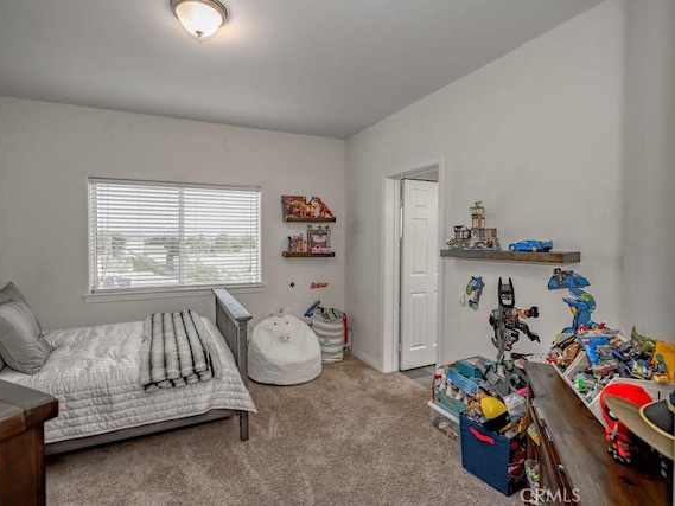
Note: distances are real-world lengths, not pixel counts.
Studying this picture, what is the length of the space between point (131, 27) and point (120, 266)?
223cm

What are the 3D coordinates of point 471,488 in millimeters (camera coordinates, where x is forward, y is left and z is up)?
(2062, -706, -1244)

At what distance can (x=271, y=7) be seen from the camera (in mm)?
2017

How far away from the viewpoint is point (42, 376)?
2.18 m

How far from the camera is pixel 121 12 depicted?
80.5 inches

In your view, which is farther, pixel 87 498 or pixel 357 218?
pixel 357 218

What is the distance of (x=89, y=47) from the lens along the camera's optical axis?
241 centimetres

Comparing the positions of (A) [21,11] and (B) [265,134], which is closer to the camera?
(A) [21,11]

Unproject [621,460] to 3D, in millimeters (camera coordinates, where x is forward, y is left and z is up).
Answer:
(994, -718, -526)

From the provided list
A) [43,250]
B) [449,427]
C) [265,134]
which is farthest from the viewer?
[265,134]

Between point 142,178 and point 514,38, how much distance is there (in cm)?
325

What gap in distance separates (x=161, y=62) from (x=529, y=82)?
7.77ft

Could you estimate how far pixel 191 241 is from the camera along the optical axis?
3957 millimetres

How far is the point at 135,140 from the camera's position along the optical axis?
364cm

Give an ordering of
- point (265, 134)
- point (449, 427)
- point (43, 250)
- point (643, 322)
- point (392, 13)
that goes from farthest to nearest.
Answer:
point (265, 134), point (43, 250), point (449, 427), point (392, 13), point (643, 322)

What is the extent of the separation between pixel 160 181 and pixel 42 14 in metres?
1.79

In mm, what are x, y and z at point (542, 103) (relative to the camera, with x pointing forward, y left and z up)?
(2277, -1192, 869)

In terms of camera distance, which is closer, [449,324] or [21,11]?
[21,11]

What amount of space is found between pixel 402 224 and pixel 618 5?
7.43 feet

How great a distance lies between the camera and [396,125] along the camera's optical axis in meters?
3.62

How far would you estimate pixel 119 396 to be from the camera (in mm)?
2219

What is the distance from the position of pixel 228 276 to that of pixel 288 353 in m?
1.08

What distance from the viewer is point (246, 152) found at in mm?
4110
